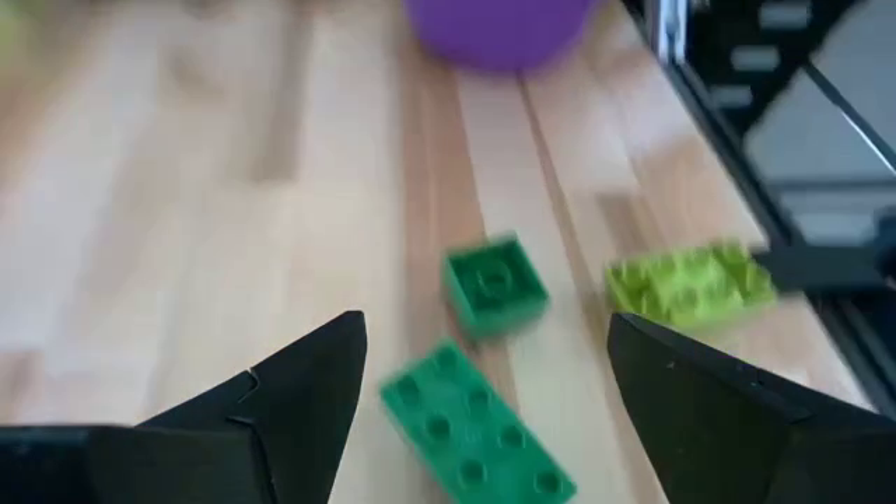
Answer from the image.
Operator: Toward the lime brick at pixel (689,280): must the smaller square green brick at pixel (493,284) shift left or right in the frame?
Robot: right
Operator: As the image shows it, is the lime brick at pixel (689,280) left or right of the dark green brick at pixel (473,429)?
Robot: right
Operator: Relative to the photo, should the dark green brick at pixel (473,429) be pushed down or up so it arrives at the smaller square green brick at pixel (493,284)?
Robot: up
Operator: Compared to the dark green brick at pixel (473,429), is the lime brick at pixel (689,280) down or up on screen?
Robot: up
